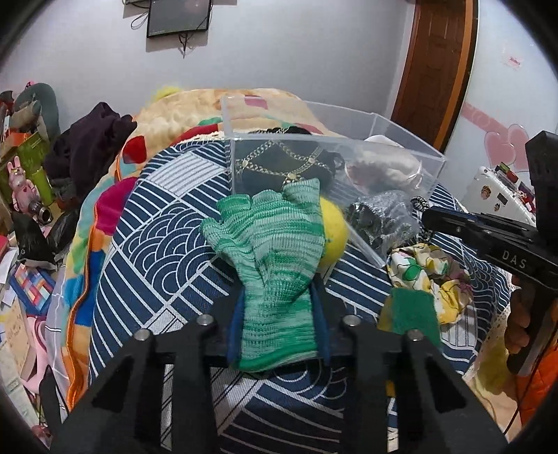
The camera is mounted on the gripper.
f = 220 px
Operator: the spot at pixel 247,61 or the spot at pixel 331,403 nearer to camera
1. the spot at pixel 247,61 2. the spot at pixel 331,403
Robot: 2
Operator: I want to know how far the spot at pixel 151,337 is from the camera.
1. 1.9 cm 2. 1.0 cm 3. 6.2 cm 4. 3.4 cm
Robot: 3
Operator: What is the distance between the camera and the spot at pixel 359,187?
1. 31.2 cm 2. 19.4 cm
Robot: 2
Operator: Which object lies further away from the lens, the spot at pixel 178,119 or the spot at pixel 375,99?
1. the spot at pixel 178,119 2. the spot at pixel 375,99
Robot: 2
Operator: Where along the depth axis is the spot at pixel 422,127, counting from the camera?
1. 155.5 cm 2. 101.7 cm
Robot: 1
